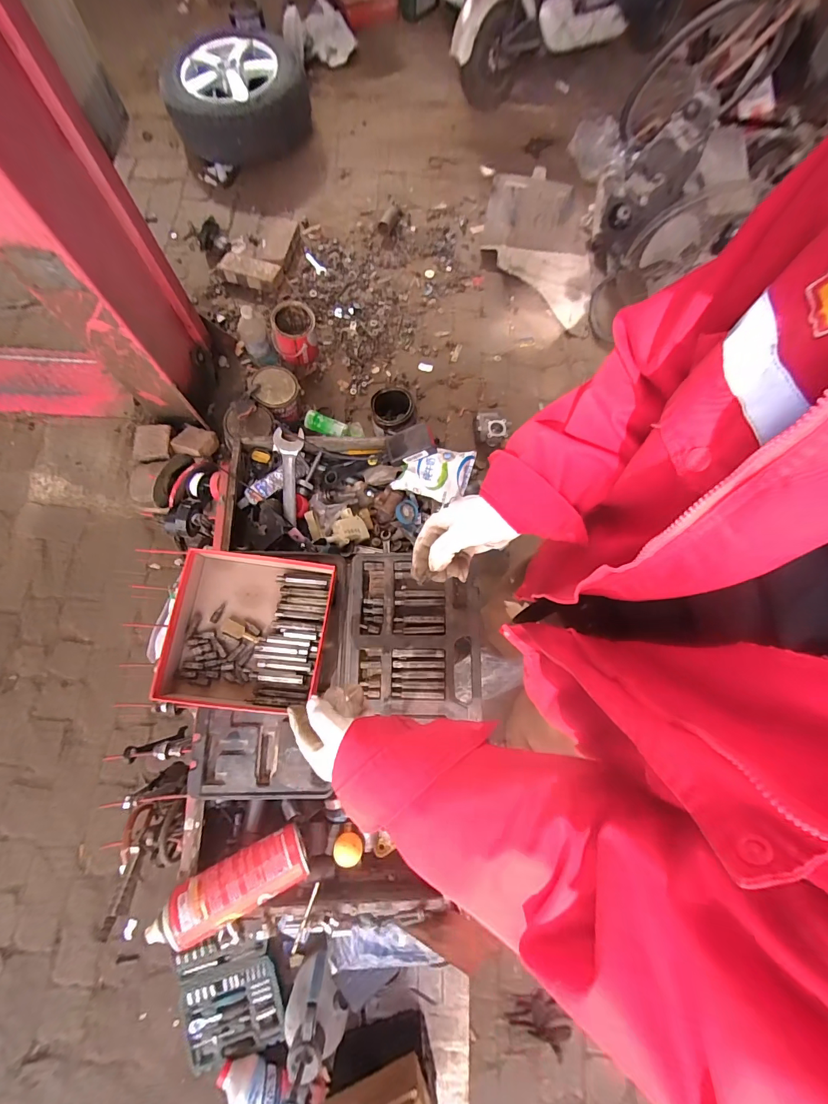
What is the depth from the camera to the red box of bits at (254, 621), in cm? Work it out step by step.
Edge pixels: (167, 624), (324, 644)
Real size across the line of sight ~ 22.1 cm
Size in the image = sqrt((324 - 167)**2 + (644 - 624)**2) = 158 px
Focal length ~ 410 px
Distance = focal length * real size / size in the image = 410 * 22.1 / 158 = 57.3 cm
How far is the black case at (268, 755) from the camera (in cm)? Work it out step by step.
Edge pixels: (188, 787), (329, 787)
Real size across the line of sight ~ 19.2 cm
Size in the image = 329 - 188 = 141 px
Distance = focal length * real size / size in the image = 410 * 19.2 / 141 = 55.8 cm
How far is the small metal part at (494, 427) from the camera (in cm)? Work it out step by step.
Edge pixels: (492, 411), (492, 448)
Real size across the line of sight ~ 13.5 cm
Size in the image = 448 - 411 = 37 px
Distance = focal length * real size / size in the image = 410 * 13.5 / 37 = 149.6 cm
